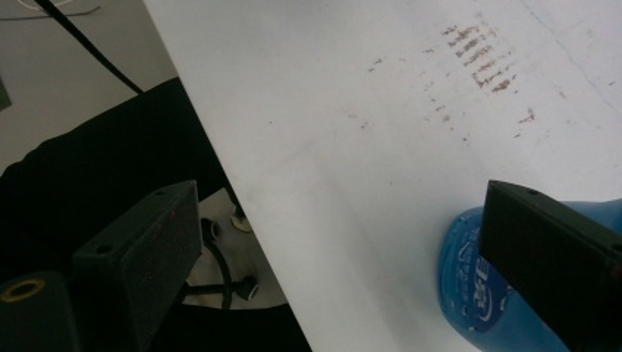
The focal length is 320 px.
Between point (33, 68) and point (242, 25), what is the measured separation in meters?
1.218

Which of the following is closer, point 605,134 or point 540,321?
point 540,321

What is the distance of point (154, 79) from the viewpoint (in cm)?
105.2

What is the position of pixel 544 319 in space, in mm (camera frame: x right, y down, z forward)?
(55, 34, 74)

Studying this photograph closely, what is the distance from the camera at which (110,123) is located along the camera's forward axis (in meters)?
0.400

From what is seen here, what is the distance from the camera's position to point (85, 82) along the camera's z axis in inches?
42.01

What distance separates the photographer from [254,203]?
10.48 inches

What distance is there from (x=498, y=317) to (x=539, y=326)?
2.4 cm

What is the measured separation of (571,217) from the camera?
0.071 meters

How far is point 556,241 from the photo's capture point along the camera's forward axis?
0.070 metres

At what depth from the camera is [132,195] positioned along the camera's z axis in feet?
1.238

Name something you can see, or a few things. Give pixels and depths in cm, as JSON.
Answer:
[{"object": "blue plastic container", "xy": [477, 292], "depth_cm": 17.3}]

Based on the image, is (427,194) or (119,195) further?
(119,195)

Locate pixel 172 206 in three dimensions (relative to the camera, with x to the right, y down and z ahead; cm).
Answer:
(-3.4, 0.8, 7.9)

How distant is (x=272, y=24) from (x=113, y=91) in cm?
98.5

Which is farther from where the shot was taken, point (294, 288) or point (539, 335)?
point (294, 288)

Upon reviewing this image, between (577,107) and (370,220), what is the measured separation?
19.1 centimetres

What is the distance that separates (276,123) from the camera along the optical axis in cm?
27.7
